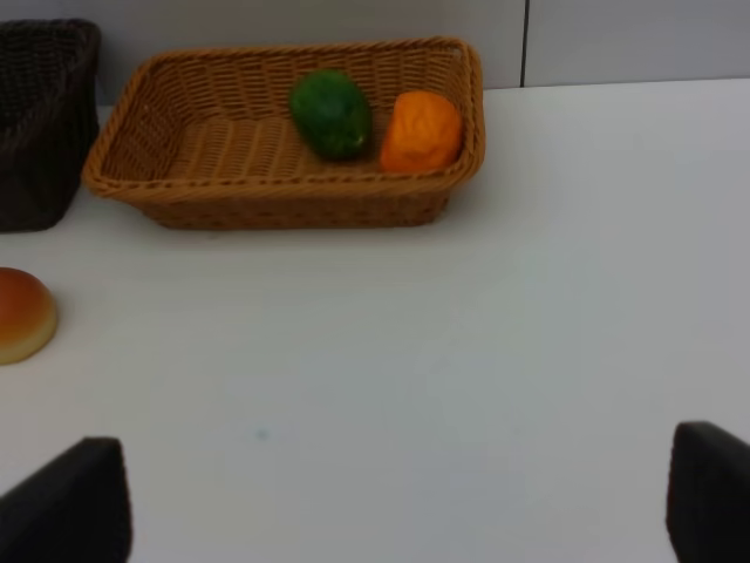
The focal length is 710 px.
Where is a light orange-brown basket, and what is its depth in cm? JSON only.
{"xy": [177, 141], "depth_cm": 66.5}
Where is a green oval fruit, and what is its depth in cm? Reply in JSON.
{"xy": [331, 114], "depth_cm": 59.9}
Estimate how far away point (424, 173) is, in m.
0.53
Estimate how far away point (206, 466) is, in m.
0.44
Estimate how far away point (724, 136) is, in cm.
62.5
